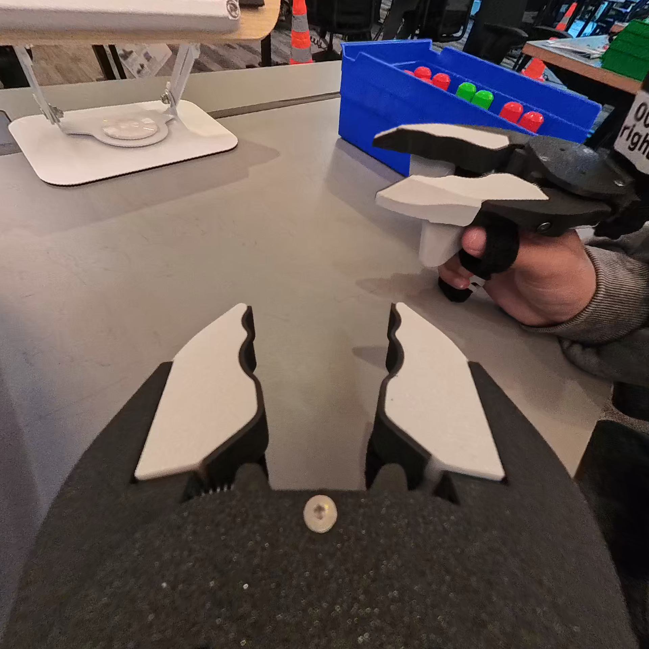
- the spot at pixel (556, 265) distance from viewpoint (mm): 183
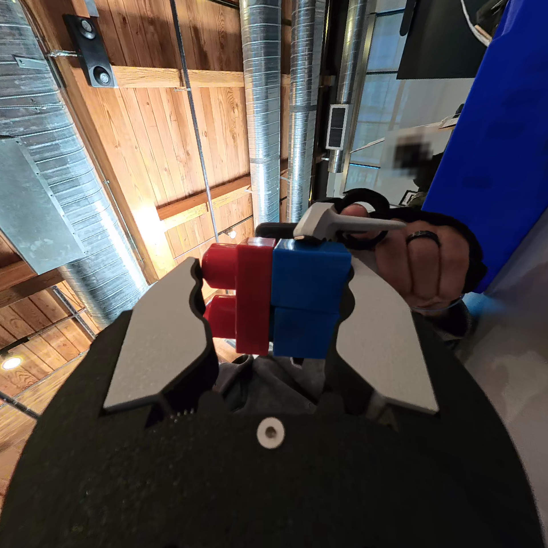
- the spot at pixel (542, 177) distance from viewpoint (mm): 218
